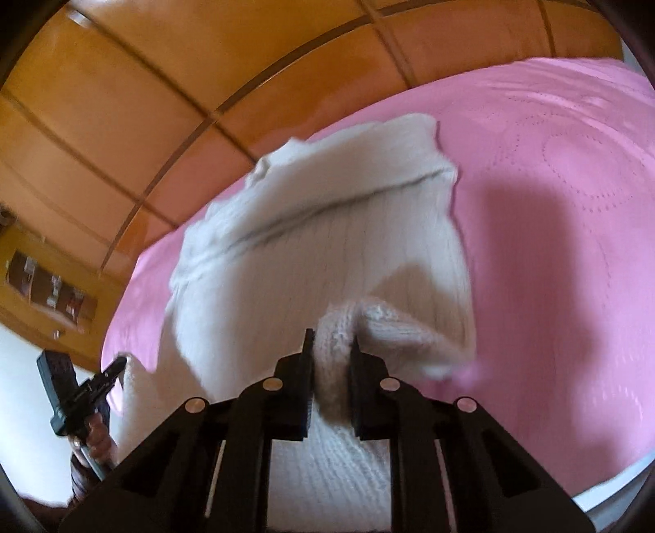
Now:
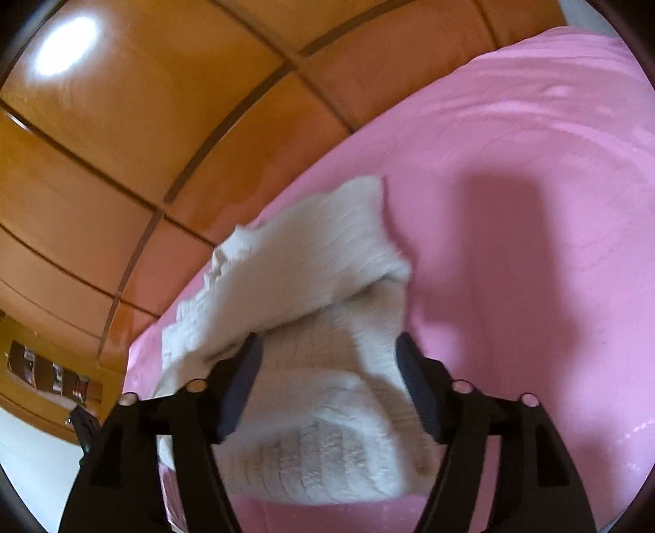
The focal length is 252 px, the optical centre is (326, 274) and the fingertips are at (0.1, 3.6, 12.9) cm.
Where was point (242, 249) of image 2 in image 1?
[293, 157]
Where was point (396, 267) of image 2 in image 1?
[447, 168]
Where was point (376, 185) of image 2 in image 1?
[432, 121]
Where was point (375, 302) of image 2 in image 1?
[426, 193]
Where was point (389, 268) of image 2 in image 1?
[441, 167]
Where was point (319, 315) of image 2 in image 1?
[371, 198]
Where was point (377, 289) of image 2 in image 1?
[428, 183]
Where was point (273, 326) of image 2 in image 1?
[324, 205]
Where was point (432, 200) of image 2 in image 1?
[476, 141]
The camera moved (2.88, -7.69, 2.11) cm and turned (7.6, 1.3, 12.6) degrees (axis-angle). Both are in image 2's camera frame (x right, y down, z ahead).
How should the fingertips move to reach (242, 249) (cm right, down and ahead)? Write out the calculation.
Match in image 1: (293, 157)
Lens distortion: too large to triangulate
Depth by eye ~ 33.6 cm
Right of the camera ~ -11.7 cm
Down from the camera ~ -3.4 cm
From the fingertips = (right, down, depth) - fingertips = (-11.7, -3.4, 33.6) - (0.1, 3.6, 12.9) = (-11.8, -7.0, 20.7) cm
Between the fingers? no
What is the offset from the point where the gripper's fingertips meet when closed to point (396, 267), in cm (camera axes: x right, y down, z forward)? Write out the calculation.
Match in image 1: (447, 168)
Lens distortion: too large to triangulate
Depth by eye ~ 18.5 cm
Right of the camera ~ 5.3 cm
Down from the camera ~ -0.5 cm
From the fingertips = (right, down, depth) - fingertips = (5.3, -0.5, 18.5) - (0.1, 3.6, 12.9) = (5.2, -4.1, 5.6) cm
Between the fingers? no
